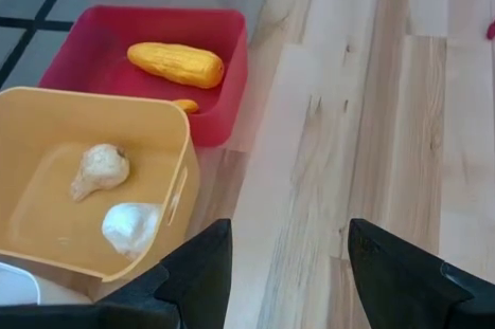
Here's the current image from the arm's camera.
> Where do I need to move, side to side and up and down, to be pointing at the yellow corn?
Left by 3.8 inches, then up by 1.8 inches
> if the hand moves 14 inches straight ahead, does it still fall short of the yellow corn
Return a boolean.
False
